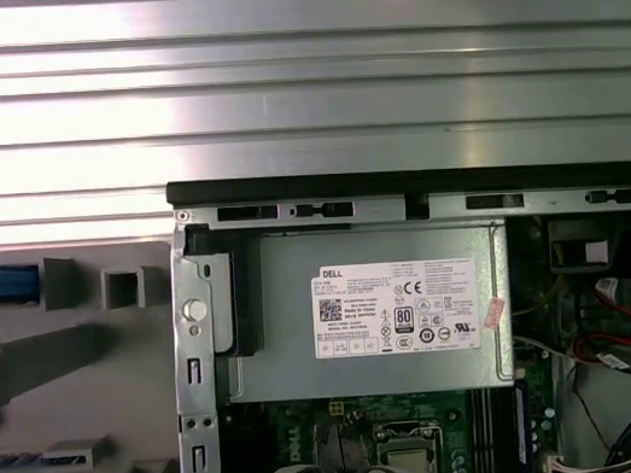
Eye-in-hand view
Query: what is distance between the power-supply box at pixel x=383, y=311 and the spot at pixel x=519, y=153
[cm] Leave out the unit.
Result: 23.9
Query: Could you estimate how far the power-supply box at pixel x=383, y=311 is from the camera (cm)? Leave out the unit.
Result: 22.2
Query: Order the spot at pixel x=449, y=28 and the spot at pixel x=507, y=176 by distance to the camera: which is closest?
Result: spot at pixel x=507, y=176
